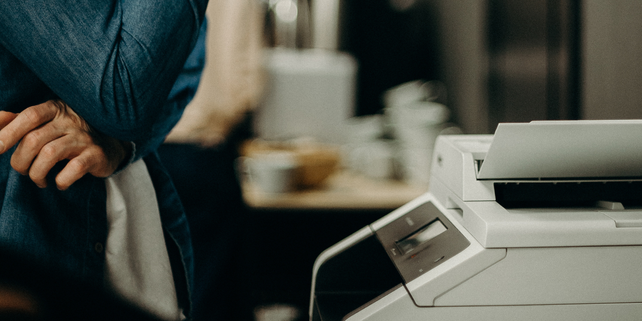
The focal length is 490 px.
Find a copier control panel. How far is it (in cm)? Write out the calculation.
Pixel: (420, 240)
Endpoints: (384, 248), (460, 232)
Size in the image = √((460 - 384)² + (248 - 232)²) = 78 px
Physical size ≈ 12.5 cm
Distance = focal length · physical size / size in the image = 490 · 12.5 / 78 = 78.5 cm
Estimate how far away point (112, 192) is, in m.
0.837
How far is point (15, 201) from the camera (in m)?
0.718
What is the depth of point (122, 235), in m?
0.839
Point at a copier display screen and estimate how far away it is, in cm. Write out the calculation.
Pixel: (420, 236)
Endpoints: (398, 248), (443, 223)
Size in the image = √((443 - 398)² + (248 - 223)²) = 51 px
Physical size ≈ 8.3 cm
Distance = focal length · physical size / size in the image = 490 · 8.3 / 51 = 79.7 cm
